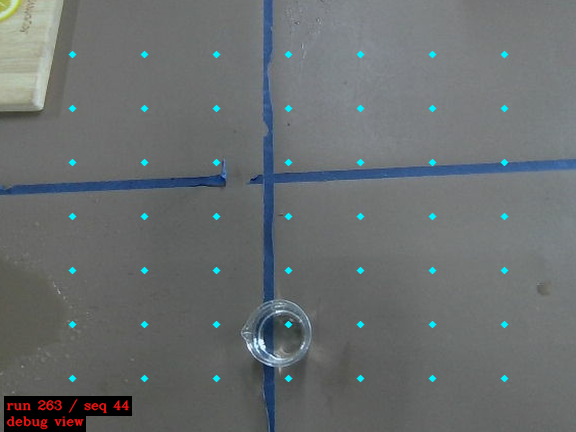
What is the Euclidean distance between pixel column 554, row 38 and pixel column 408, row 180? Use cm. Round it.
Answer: 22 cm.
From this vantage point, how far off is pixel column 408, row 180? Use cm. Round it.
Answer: 45 cm.
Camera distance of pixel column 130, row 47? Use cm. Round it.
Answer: 51 cm.
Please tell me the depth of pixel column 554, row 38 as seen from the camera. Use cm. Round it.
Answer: 48 cm.
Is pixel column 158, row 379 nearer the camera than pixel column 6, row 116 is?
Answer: Yes.
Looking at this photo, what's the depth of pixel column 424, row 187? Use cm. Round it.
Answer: 45 cm.
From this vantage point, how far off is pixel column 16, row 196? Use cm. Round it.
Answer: 47 cm.
